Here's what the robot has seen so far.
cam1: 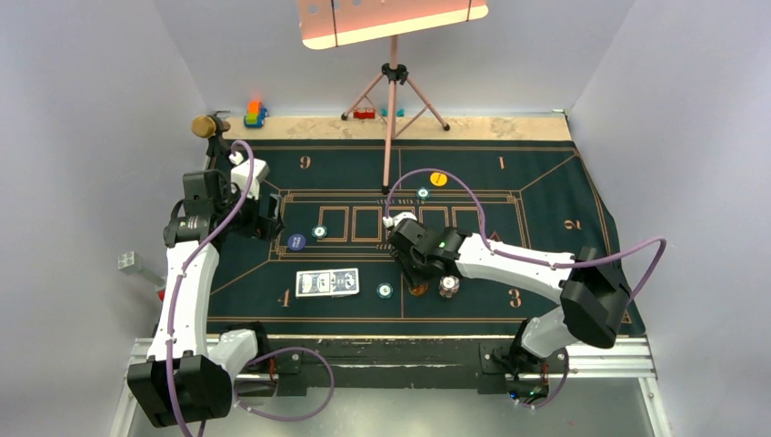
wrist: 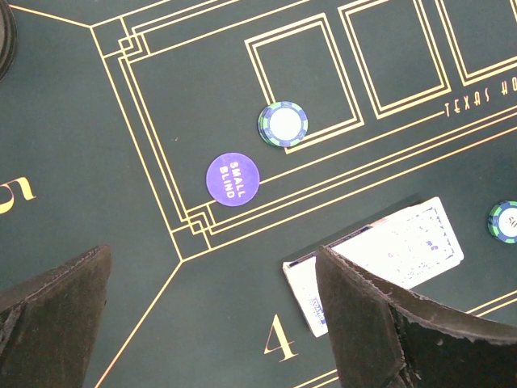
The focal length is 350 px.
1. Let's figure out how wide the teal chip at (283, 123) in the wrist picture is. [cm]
I'd put it at 4.4 cm.
